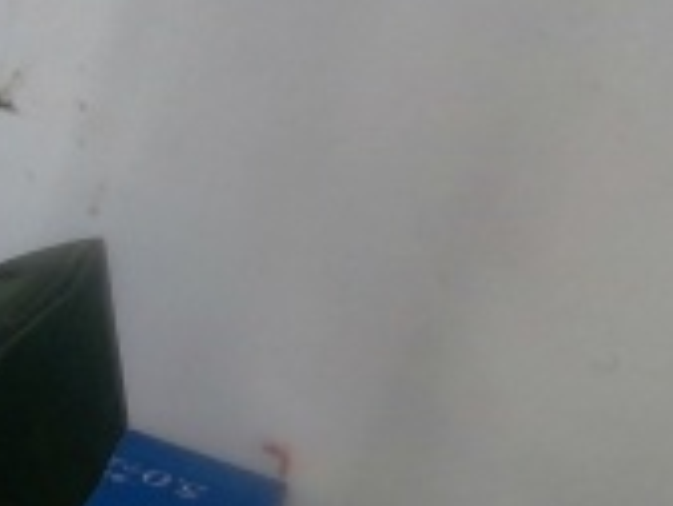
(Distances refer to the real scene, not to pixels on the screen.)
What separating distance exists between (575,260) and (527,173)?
0.029 m

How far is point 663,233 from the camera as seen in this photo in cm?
24.5

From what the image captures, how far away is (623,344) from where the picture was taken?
0.817 feet

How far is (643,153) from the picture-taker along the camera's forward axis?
0.799 ft

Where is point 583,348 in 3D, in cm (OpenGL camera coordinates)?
(7.3, -2.8, -25.1)

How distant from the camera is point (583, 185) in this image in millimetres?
247

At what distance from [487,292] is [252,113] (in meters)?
0.088

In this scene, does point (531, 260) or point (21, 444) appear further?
point (531, 260)

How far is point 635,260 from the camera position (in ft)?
0.809

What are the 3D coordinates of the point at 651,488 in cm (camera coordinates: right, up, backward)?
(9.4, -7.0, -25.1)

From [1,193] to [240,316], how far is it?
0.083 metres

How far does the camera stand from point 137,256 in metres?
0.268

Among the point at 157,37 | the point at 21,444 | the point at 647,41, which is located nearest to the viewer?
the point at 21,444

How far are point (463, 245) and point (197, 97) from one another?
0.297 ft

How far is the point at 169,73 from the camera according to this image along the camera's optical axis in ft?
0.861

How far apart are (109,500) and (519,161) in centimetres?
14.6

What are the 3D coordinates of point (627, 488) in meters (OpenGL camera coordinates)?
(0.087, -0.070, -0.252)

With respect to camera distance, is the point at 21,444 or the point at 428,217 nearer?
the point at 21,444

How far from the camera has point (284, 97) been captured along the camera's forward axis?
0.846ft

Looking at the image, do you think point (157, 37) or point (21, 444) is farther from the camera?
point (157, 37)

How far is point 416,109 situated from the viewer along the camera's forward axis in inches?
9.93

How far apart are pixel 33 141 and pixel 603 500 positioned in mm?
203

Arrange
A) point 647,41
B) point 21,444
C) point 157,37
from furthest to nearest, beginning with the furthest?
point 157,37 > point 647,41 > point 21,444
